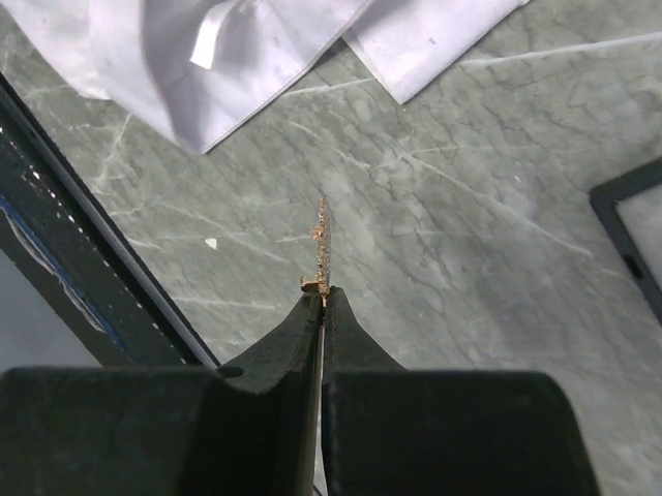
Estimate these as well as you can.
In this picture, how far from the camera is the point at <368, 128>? roughly 18.7 centimeters
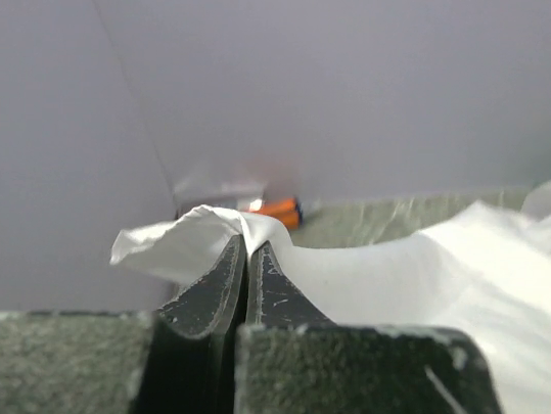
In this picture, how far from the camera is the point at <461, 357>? roughly 3.3 centimeters
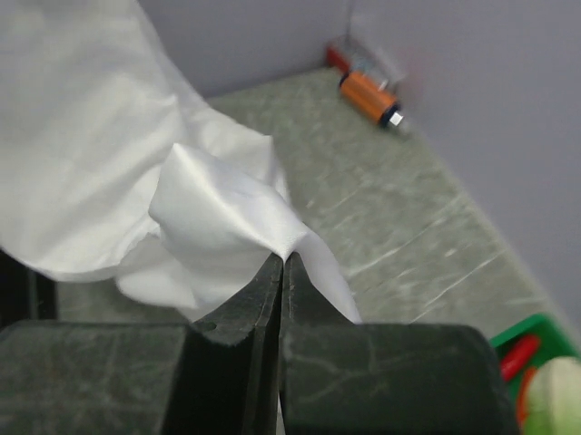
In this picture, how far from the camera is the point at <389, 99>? roughly 70.9 centimeters
